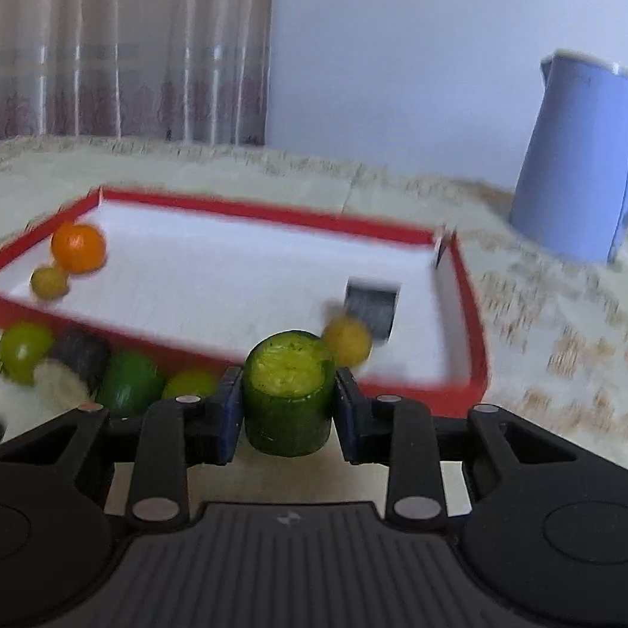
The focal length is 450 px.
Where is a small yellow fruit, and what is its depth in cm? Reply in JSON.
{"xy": [345, 336], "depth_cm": 23.7}
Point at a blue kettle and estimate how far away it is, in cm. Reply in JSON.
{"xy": [574, 198], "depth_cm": 41.2}
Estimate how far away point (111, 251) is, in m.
0.345
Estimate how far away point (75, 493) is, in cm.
5.6
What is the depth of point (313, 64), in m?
1.217
